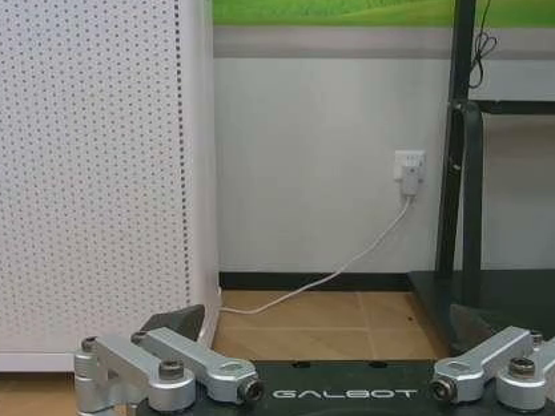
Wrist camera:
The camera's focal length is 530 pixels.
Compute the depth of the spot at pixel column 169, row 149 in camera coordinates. 38.4 in
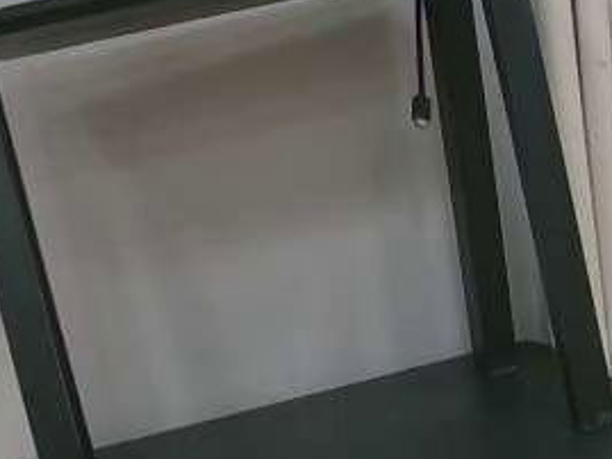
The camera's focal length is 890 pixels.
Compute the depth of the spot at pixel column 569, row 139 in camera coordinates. 41.8 in
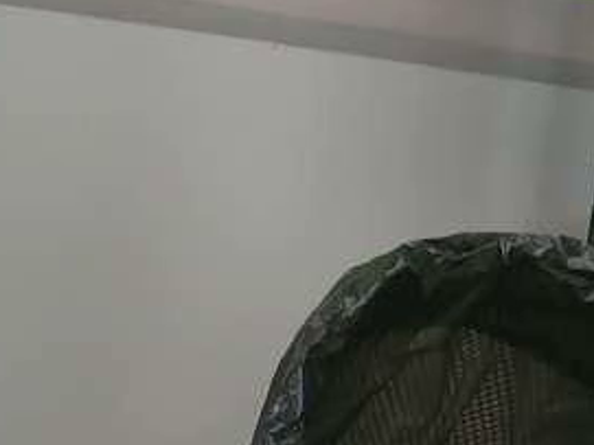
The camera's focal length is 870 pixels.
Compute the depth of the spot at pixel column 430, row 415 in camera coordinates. 11.1 in
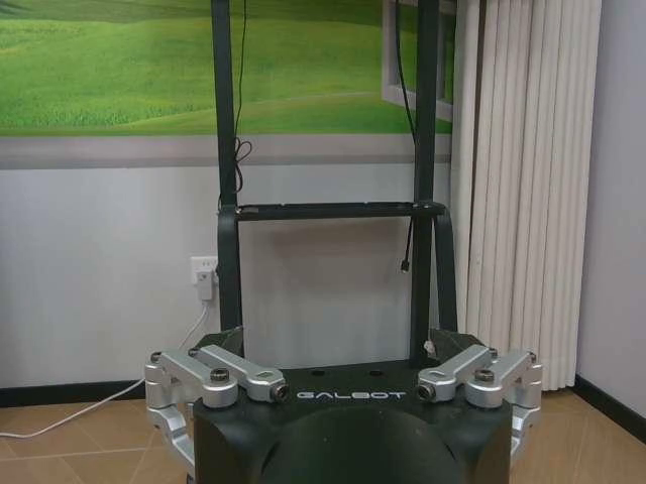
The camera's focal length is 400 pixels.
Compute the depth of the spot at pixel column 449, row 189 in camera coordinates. 45.9 in
